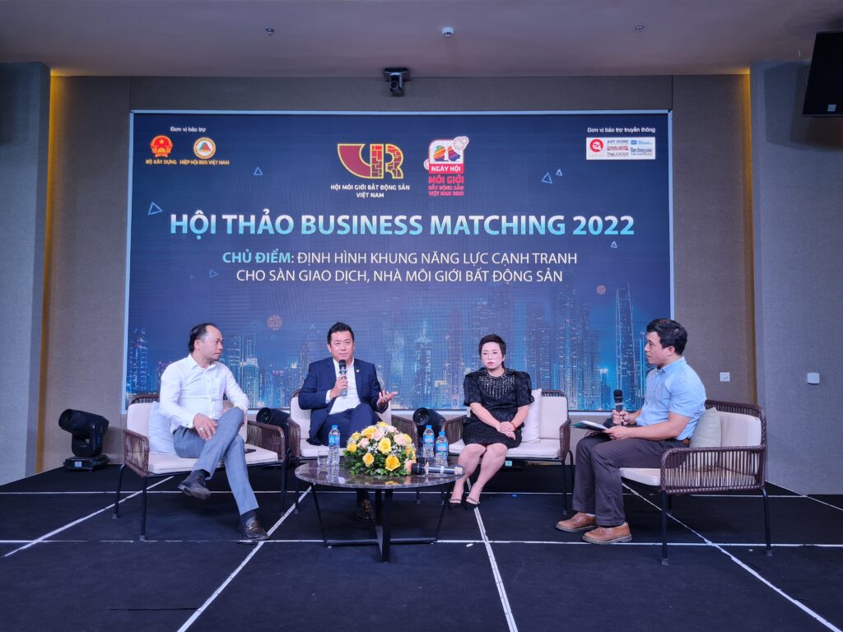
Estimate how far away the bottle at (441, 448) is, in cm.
323.5
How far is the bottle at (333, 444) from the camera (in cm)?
347.8
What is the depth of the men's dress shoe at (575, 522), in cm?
371.9
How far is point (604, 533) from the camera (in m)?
3.42
